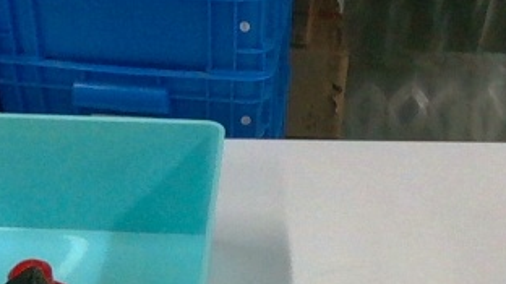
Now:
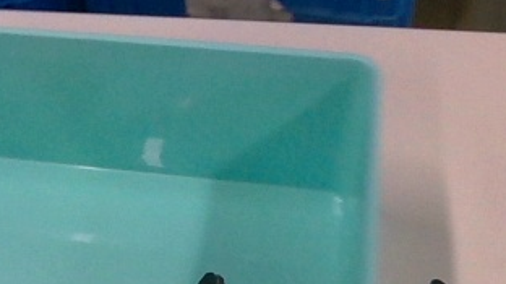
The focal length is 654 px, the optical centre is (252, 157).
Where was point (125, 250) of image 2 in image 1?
hidden
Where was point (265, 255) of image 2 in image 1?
[149, 276]
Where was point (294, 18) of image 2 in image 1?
hidden
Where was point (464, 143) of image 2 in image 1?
[301, 206]
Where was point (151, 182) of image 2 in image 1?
[62, 236]
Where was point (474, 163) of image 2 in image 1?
[307, 218]
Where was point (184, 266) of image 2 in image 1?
out of view
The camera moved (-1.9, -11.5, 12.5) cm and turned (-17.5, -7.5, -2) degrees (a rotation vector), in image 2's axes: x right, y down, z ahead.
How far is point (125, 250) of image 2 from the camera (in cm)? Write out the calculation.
In image 1: hidden, so can't triangulate
Depth ≈ 36.0 cm
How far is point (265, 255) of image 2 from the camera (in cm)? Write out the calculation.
In image 1: (149, 276)
Lens distortion: small
Corrected for the turn = (149, 276) rotated by (17.5, 7.5, 2) degrees = (236, 72)
Disparity in y = 72 - 255 = -183 px
Pixels from centre = 72 - 157 = -85 px
Depth = (focal length · move down - pixels from centre · move ahead) / disparity = (654 · (-11.5) - (-85) · 12.5) / (-183) = (-7521 - (-1062.5)) / (-183) = -6458.5 / (-183) = 35.3 cm
